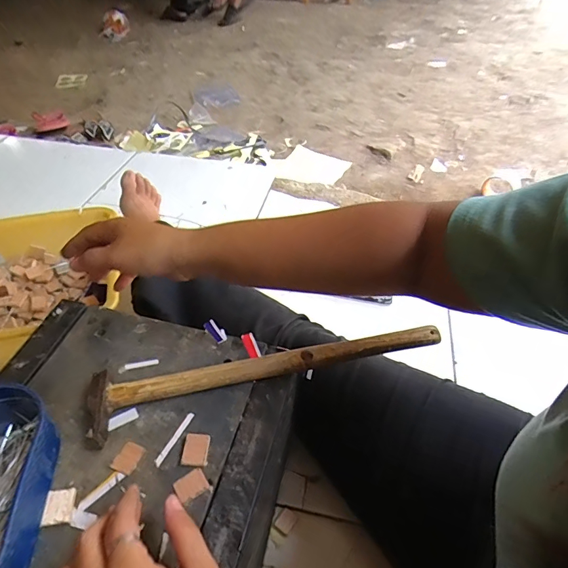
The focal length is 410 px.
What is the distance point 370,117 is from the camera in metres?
1.461

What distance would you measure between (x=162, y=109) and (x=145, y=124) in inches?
4.06

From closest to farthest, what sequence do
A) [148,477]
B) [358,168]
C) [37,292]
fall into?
[148,477] < [37,292] < [358,168]

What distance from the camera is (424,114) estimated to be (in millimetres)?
1525

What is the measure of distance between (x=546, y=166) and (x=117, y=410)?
1376 millimetres

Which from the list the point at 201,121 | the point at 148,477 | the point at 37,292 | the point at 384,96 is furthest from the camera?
the point at 384,96

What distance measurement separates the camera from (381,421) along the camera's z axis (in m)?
0.422

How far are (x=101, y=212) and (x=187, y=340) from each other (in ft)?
1.331

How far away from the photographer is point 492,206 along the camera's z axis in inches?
10.97

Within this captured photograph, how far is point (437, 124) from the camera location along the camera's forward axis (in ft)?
4.728

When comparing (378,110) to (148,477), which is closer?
(148,477)

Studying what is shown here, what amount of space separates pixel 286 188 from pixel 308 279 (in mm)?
709

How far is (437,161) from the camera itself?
1268 millimetres

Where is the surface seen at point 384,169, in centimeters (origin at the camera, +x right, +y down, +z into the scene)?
(29.6, -33.9, 121.6)

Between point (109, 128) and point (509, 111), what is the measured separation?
1439 mm

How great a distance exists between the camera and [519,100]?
1.628 m

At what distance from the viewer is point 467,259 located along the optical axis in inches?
11.13

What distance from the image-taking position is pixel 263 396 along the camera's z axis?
37.7 cm

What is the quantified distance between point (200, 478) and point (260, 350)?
0.132 metres

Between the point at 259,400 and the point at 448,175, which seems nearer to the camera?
the point at 259,400

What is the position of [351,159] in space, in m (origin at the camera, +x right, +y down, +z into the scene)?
(0.207, -0.382, 1.254)

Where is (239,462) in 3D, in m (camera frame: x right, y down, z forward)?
(-0.036, 0.145, 0.335)

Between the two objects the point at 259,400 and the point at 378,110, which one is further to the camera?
the point at 378,110
